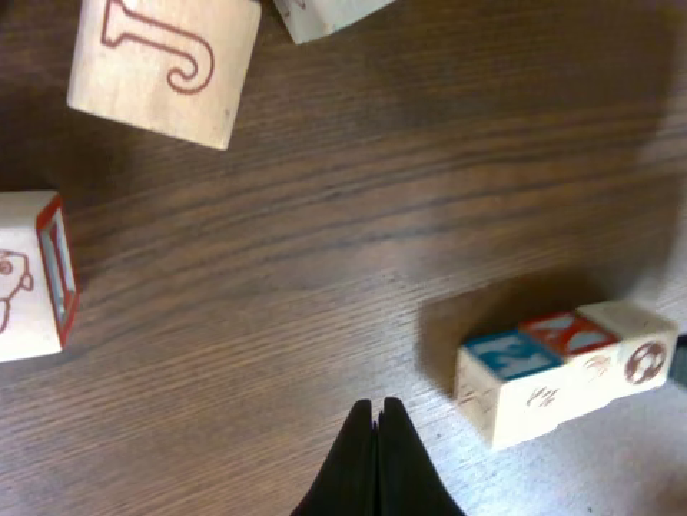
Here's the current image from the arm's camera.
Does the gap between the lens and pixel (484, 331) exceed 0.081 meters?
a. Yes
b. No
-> a. Yes
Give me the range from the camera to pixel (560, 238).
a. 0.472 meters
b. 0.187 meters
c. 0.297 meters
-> b. 0.187 meters
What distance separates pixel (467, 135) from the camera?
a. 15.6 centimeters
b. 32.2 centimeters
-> a. 15.6 centimeters
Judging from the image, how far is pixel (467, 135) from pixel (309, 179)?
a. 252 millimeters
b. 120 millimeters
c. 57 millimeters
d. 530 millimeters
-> c. 57 millimeters
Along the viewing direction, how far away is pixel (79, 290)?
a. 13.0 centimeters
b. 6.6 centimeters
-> a. 13.0 centimeters
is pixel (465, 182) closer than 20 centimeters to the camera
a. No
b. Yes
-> b. Yes
